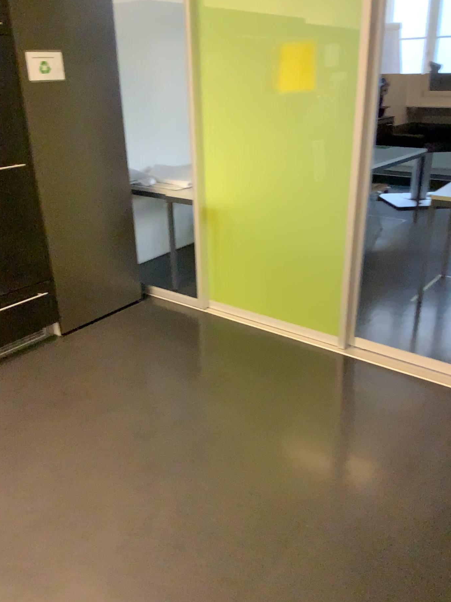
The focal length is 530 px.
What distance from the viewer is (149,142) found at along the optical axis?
4.38 meters

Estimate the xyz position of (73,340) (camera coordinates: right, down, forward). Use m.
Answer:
(-0.92, 0.24, 3.19)

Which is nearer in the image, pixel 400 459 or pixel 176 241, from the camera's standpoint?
pixel 400 459

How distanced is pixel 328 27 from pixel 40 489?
237 centimetres

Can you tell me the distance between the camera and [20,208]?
283 cm

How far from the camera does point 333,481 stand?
2036 mm

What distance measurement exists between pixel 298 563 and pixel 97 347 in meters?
1.80

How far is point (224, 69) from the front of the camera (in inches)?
113

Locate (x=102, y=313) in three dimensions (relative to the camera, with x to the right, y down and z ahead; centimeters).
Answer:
(-81, 8, 349)

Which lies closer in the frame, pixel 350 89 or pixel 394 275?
pixel 350 89

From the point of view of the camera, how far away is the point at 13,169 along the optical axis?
8.97 feet

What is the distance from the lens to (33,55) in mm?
2670

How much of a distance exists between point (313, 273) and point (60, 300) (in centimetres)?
152

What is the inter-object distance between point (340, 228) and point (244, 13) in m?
1.22

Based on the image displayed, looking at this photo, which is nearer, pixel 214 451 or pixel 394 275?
pixel 214 451

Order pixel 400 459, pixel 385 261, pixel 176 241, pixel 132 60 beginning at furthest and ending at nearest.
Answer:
1. pixel 385 261
2. pixel 132 60
3. pixel 176 241
4. pixel 400 459

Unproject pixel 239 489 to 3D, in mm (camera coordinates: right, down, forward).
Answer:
(52, 716, 2013)

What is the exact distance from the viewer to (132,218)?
3.66 m

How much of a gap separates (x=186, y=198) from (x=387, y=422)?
1.94 meters

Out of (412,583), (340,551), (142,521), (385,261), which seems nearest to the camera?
(412,583)

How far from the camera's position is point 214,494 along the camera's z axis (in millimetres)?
1993

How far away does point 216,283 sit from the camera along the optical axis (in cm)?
343

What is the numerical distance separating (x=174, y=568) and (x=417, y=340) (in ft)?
6.46
